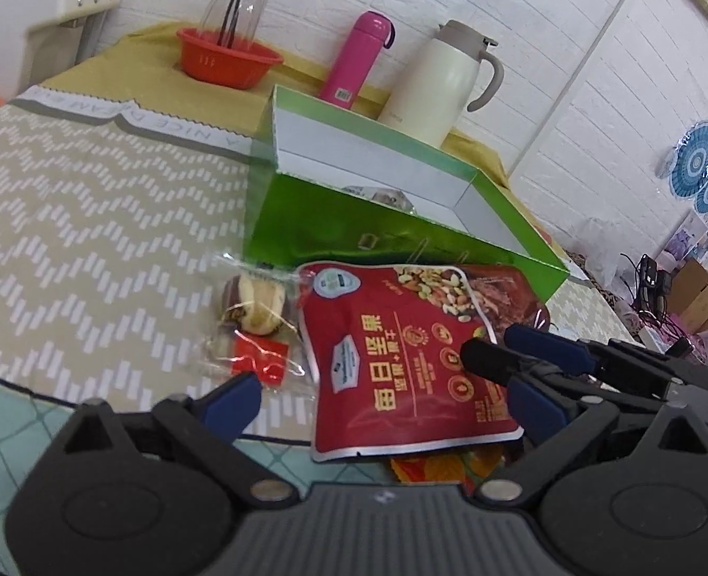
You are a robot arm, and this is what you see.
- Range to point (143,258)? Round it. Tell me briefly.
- Maybe 21 cm.
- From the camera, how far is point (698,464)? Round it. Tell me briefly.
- Maybe 5 cm.
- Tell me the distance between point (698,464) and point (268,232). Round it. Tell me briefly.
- The distance is about 23 cm.
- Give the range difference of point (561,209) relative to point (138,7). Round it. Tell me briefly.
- Depth difference is 47 cm.
